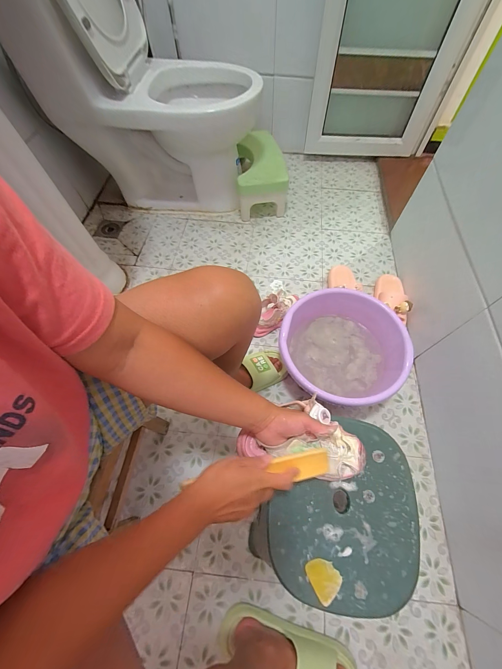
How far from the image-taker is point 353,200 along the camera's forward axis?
122.9cm

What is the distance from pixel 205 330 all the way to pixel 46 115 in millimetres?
1239

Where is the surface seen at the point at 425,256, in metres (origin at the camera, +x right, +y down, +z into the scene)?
(0.650, -0.285, 0.912)

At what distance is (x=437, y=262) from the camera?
0.84 metres

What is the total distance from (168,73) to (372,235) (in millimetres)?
998

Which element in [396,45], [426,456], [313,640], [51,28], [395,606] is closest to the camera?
[395,606]

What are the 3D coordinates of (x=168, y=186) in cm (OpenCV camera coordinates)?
(-40.5, -72.7, 130.3)

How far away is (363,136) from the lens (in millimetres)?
1239

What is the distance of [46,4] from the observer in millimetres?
777

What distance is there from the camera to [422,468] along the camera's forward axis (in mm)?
648

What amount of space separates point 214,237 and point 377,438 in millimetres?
1032

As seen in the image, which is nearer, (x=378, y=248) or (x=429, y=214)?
(x=429, y=214)

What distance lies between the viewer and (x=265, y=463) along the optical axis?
1.108 ft

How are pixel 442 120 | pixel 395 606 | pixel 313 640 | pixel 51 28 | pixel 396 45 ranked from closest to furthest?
pixel 395 606 → pixel 313 640 → pixel 51 28 → pixel 396 45 → pixel 442 120

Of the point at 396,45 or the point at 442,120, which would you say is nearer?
the point at 396,45

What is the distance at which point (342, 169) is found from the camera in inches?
52.72

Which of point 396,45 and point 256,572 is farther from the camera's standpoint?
point 396,45

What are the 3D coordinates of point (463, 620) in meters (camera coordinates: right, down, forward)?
(0.475, 0.640, 0.501)

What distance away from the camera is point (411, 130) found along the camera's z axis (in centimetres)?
124.6

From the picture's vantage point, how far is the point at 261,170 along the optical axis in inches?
42.77

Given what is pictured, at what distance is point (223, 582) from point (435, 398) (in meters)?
0.74

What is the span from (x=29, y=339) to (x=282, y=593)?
0.71 m

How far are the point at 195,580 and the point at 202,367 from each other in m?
0.58
